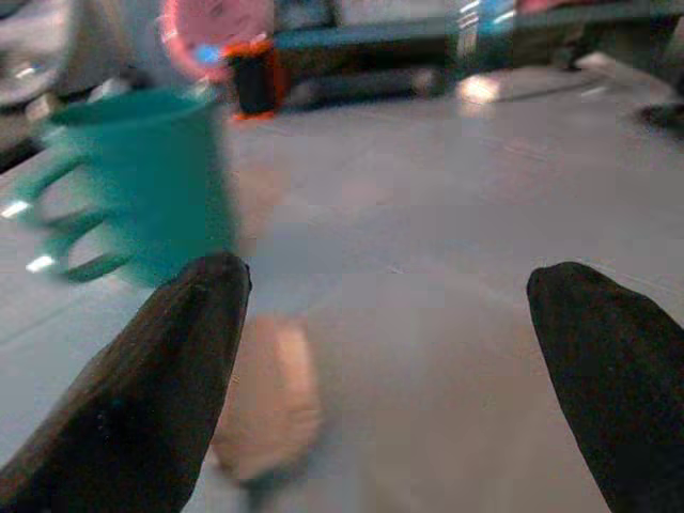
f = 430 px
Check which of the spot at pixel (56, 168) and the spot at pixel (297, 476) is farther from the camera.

the spot at pixel (56, 168)

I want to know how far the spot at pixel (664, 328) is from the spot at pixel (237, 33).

61.6 cm

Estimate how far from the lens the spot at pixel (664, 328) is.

6.9 cm

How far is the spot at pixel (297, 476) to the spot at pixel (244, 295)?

8.5 cm

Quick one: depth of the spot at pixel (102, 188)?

20.0 cm

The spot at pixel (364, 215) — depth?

31.7 cm

